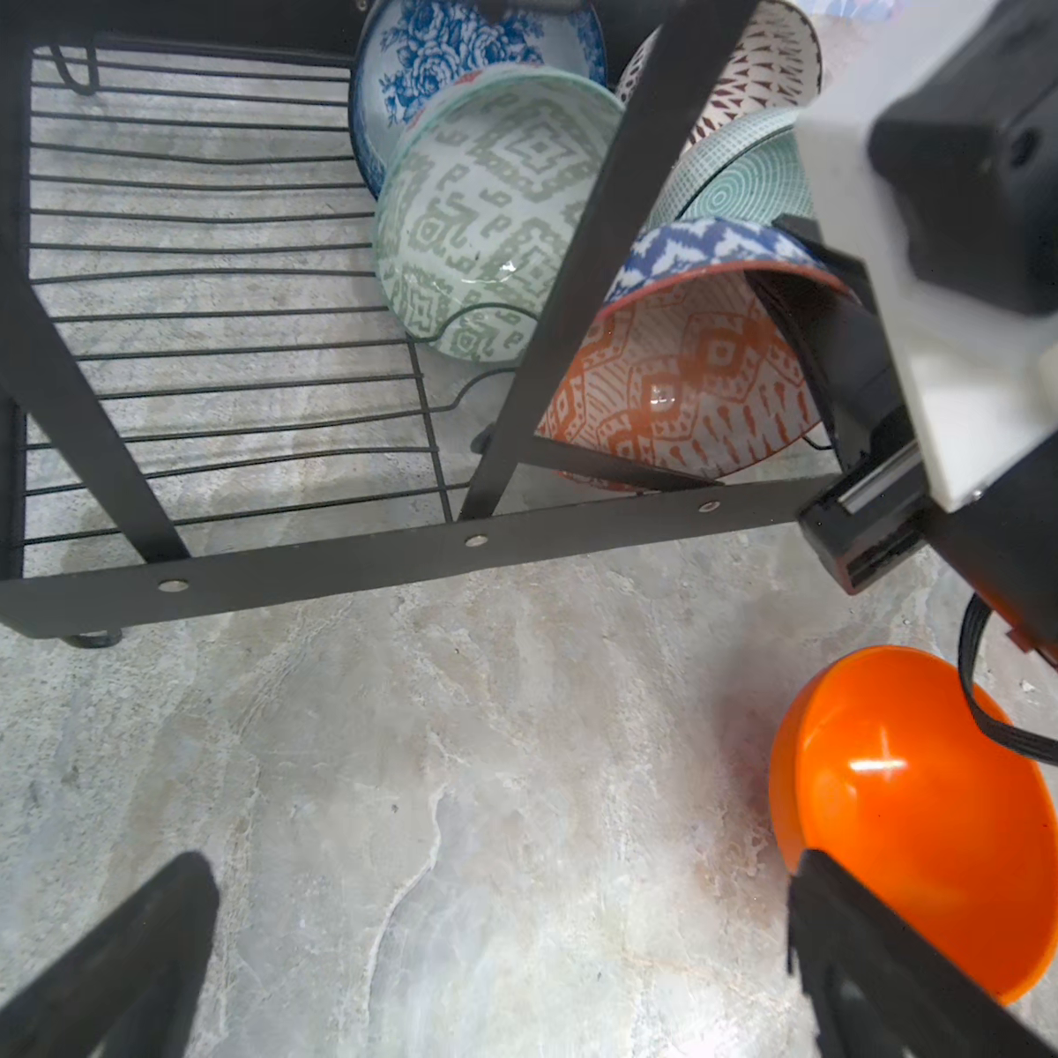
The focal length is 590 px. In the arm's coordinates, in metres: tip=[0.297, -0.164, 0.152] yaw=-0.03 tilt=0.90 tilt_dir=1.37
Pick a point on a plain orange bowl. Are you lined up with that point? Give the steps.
Plain orange bowl: at (896, 791)
Spot straight below the gripper: (414, 850)
Offset right in the image ≈ 0.198 m
Offset up in the image ≈ 0.019 m
Image right, in the arm's axes = (cos(yaw), sin(yaw)) = (cos(-0.03), sin(-0.03)) = (1.000, -0.030)
Image up, in the arm's axes = (-sin(yaw), cos(yaw)) = (0.030, 1.000)
Move = offset right × image right + offset up × image up = 0.198 × (1.000, -0.030) + 0.019 × (0.030, 1.000) = (0.199, 0.013) m
New position = tip + move = (0.297, -0.164) + (0.199, 0.013) = (0.496, -0.151) m
Distance to move = √(0.199² + 0.013²) = 0.199 m
Lined up (within 0.02 m)? 0.199 ≥ 0.02, so no
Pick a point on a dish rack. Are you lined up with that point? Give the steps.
Dish rack: at (184, 402)
Spot straight below the gripper: (414, 850)
Offset right in the image ≈ -0.109 m
Offset up in the image ≈ 0.167 m
Image right, in the arm's axes = (cos(yaw), sin(yaw)) = (cos(-0.03), sin(-0.03)) = (1.000, -0.030)
Image up, in the arm's axes = (-sin(yaw), cos(yaw)) = (0.030, 1.000)
Move = offset right × image right + offset up × image up = -0.109 × (1.000, -0.030) + 0.167 × (0.030, 1.000) = (-0.104, 0.170) m
New position = tip + move = (0.297, -0.164) + (-0.104, 0.170) = (0.193, 0.006) m
Distance to move = √((-0.104)² + 0.170²) = 0.199 m
Lined up (within 0.02 m)? 0.199 ≥ 0.02, so no
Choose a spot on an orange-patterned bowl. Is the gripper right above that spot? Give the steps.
Orange-patterned bowl: at (684, 391)
Spot straight below the gripper: (414, 850)
Offset right in the image ≈ 0.100 m
Offset up in the image ≈ 0.165 m
Image right, in the arm's axes = (cos(yaw), sin(yaw)) = (cos(-0.03), sin(-0.03)) = (1.000, -0.030)
Image up, in the arm's axes = (-sin(yaw), cos(yaw)) = (0.030, 1.000)
Move = offset right × image right + offset up × image up = 0.100 × (1.000, -0.030) + 0.165 × (0.030, 1.000) = (0.105, 0.162) m
New position = tip + move = (0.297, -0.164) + (0.105, 0.162) = (0.402, -0.002) m
Distance to move = √(0.105² + 0.162²) = 0.193 m
Lined up (within 0.02 m)? 0.193 ≥ 0.02, so no
